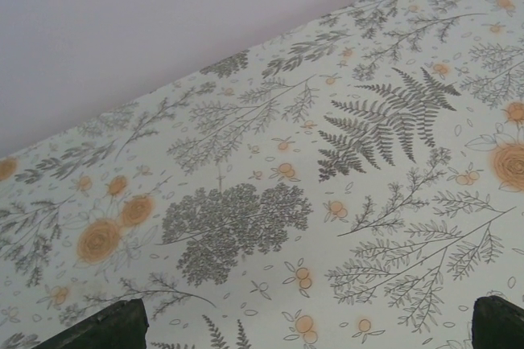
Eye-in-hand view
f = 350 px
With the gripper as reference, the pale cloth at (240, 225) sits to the left.
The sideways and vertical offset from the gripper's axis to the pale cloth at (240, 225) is 2.2 in left and 3.1 in down.
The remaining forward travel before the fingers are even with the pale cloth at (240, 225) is 7.2 in.
